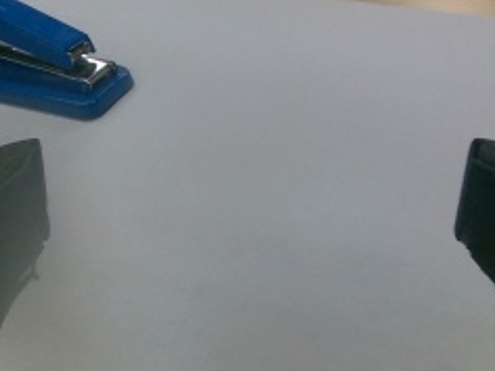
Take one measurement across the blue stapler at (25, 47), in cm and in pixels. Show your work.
Physical size ≈ 5.6 cm
Opposite edges: (12, 103), (35, 11)
Size in pixels = √((35 - 12)² + (103 - 11)²) = 95 px
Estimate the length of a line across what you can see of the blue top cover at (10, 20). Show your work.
Physical size ≈ 2.6 cm
Opposite edges: (2, 40), (18, 2)
Size in pixels = √((18 - 2)² + (40 - 2)²) = 41 px
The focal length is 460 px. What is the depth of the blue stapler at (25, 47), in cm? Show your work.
Depth = focal length · physical size / size in pixels = 460 · 5.6 / 95 = 27.1 cm
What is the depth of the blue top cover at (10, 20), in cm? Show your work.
Depth = focal length · physical size / size in pixels = 460 · 2.6 / 41 = 29.2 cm
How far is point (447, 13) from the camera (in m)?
0.351
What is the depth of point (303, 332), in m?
0.155
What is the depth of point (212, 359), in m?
0.149
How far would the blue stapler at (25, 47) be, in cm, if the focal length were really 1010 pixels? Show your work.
Depth = focal length · physical size / size in pixels = 1010 · 5.6 / 95 = 59.5 cm
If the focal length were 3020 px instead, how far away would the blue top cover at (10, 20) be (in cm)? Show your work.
Depth = focal length · physical size / size in pixels = 3020 · 2.6 / 41 = 191.5 cm
